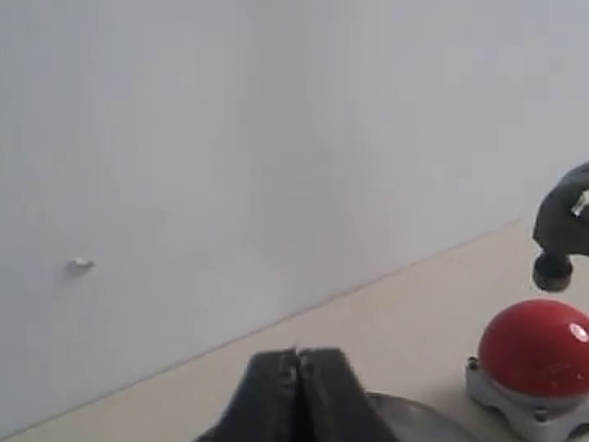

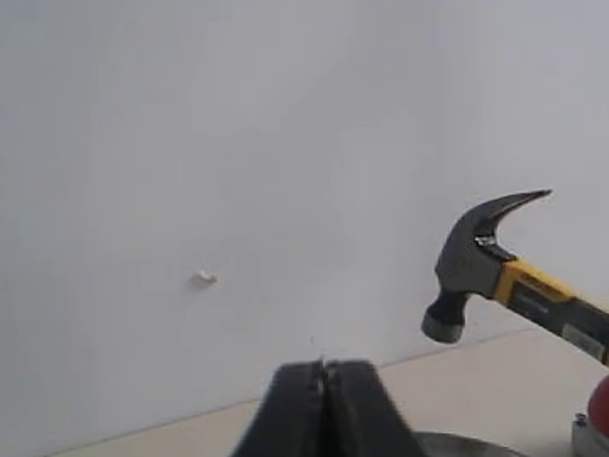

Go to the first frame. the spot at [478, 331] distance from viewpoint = 682 mm
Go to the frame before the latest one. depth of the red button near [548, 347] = 551 mm
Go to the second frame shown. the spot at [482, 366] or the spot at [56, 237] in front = the spot at [56, 237]
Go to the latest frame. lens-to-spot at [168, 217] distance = 653 mm
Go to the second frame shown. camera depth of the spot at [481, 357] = 763 mm
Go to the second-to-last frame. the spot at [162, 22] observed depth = 584 mm
